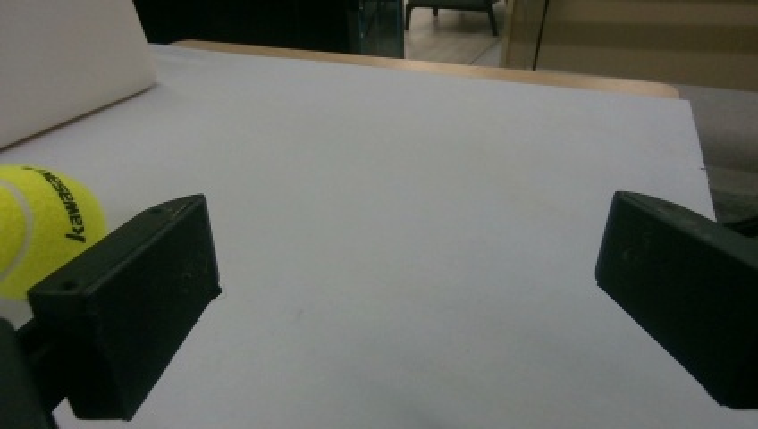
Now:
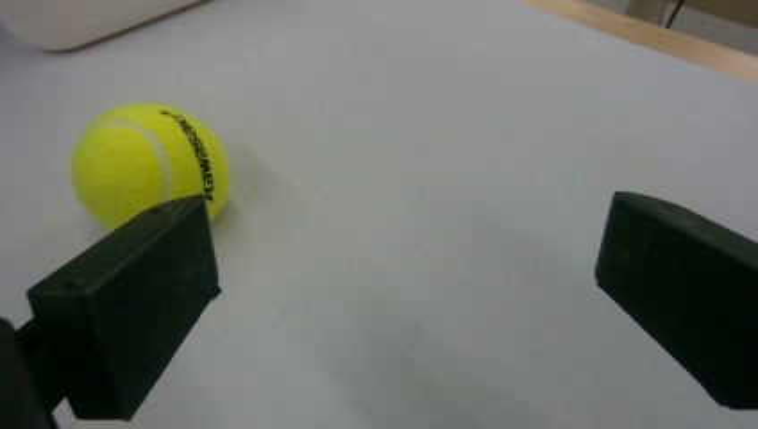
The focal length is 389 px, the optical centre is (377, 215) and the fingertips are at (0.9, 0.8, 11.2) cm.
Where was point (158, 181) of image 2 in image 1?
[18, 223]
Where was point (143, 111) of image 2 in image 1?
[4, 169]
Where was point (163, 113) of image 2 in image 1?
[25, 169]
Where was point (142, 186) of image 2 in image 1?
[0, 230]
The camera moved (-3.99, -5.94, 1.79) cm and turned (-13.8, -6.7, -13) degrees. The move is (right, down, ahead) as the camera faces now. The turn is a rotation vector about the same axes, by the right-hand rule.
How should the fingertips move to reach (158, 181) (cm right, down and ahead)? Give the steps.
Same point in image 1: (18, 223)
Lens distortion: small
With the camera's turn undone = (18, 223) rotated by (13.8, 6.7, 13) degrees = (97, 59)
Shift in y = 59 − 181 = -122 px
Pixels from centre = 59 − 215 = -156 px
Depth = (focal length × move down − pixels from centre × move ahead) ÷ shift = (389 × (-5.94) − (-156) × 1.79) ÷ (-122) = (-2310.66 − (-279.24)) ÷ (-122) = -2031.42 ÷ (-122) = 16.7 cm
Right of the camera = (x − centre x) × depth ÷ focal length = (158 − 377) × 16.7 ÷ 389 = -9.4 cm
Down from the camera = (y − centre y) × depth ÷ focal length = (181 − 215) × 16.7 ÷ 389 = -1.5 cm
Offset = (right, down, depth) − fingertips = (-9.4, -1.5, 16.7) − (0.9, 0.8, 11.2) = (-10.3, -2.3, 5.5) cm
Between the fingers? no
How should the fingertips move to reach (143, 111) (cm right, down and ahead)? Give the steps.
Same point in image 1: (4, 169)
Lens distortion: small
With the camera's turn undone = (4, 169) rotated by (13.8, 6.7, 13) degrees = (86, 1)
Shift in y = 1 − 111 = -110 px
Pixels from centre = 1 − 215 = -214 px
Depth = (focal length × move down − pixels from centre × move ahead) ÷ shift = (389 × (-5.94) − (-214) × 1.79) ÷ (-110) = (-2310.66 − (-383.06)) ÷ (-110) = -1927.6 ÷ (-110) = 17.5 cm
Right of the camera = (x − centre x) × depth ÷ focal length = (143 − 377) × 17.5 ÷ 389 = -10.5 cm
Down from the camera = (y − centre y) × depth ÷ focal length = (111 − 215) × 17.5 ÷ 389 = -4.7 cm
Offset = (right, down, depth) − fingertips = (-10.5, -4.7, 17.5) − (0.9, 0.8, 11.2) = (-11.4, -5.5, 6.3) cm
Between the fingers? no
